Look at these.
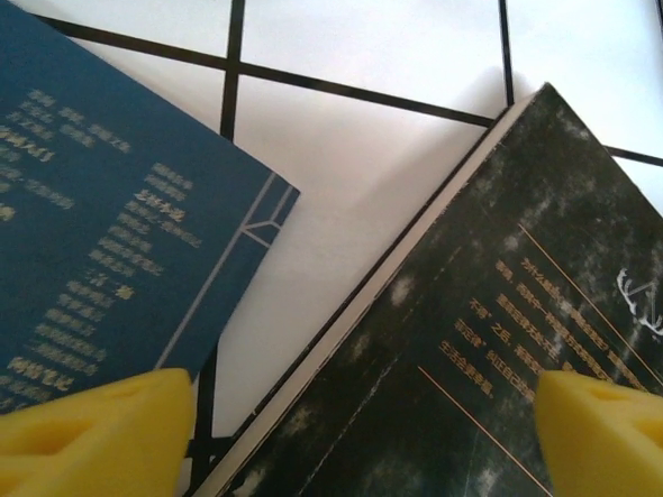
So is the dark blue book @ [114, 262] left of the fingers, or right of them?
Left.

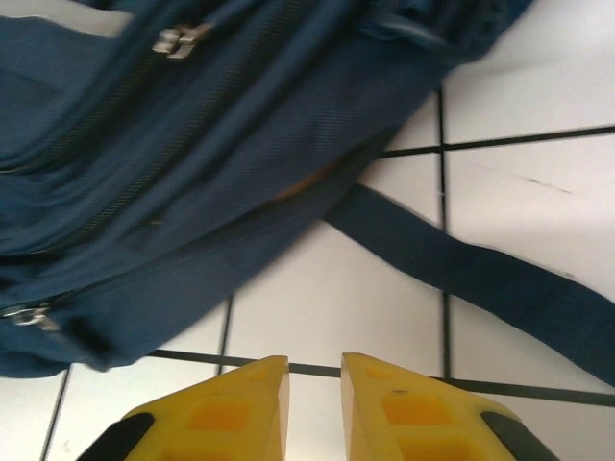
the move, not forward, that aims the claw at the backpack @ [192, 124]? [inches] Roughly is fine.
1 in left; 2 in up.

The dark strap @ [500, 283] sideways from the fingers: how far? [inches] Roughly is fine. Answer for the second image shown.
3 in right.

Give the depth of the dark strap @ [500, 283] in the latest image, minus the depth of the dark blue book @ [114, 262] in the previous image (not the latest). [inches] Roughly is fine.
2 in.

